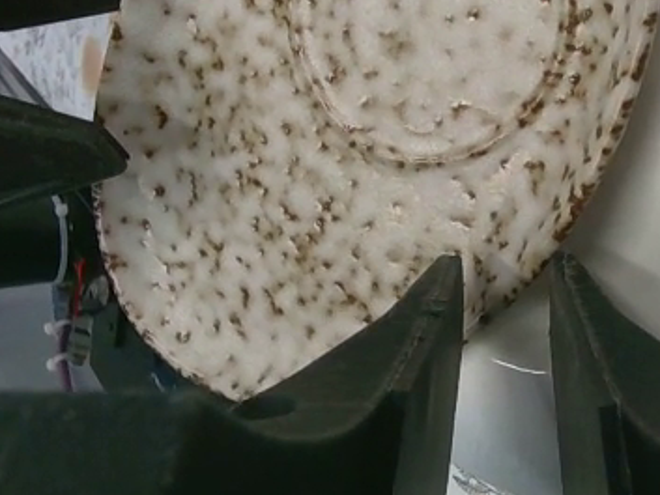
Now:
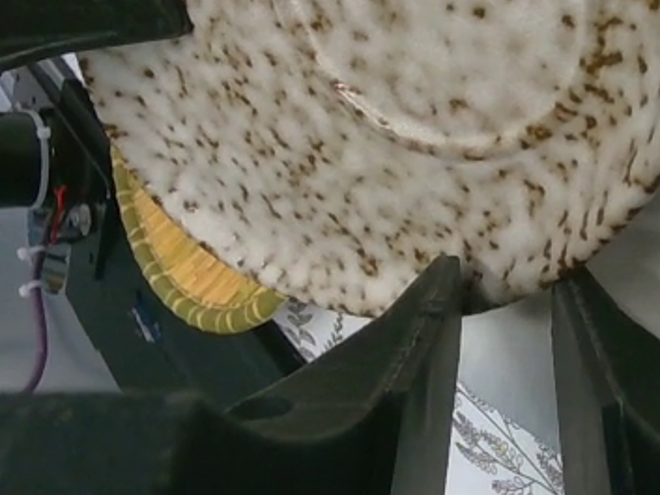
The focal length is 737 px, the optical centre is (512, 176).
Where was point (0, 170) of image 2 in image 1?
[21, 249]
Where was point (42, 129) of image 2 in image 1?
[60, 207]
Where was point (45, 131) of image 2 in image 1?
[63, 208]
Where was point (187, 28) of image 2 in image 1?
moved
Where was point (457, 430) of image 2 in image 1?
[453, 463]
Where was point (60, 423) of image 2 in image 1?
on the gripper
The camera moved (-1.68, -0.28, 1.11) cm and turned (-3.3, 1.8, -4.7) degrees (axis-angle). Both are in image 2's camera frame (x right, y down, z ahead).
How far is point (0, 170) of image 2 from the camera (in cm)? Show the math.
In image 1: (21, 249)
Lens distortion: too large to triangulate
Estimated depth: about 44.1 cm
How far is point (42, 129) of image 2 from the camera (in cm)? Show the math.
In image 1: (60, 207)
Lens distortion: too large to triangulate
Estimated depth: about 45.7 cm
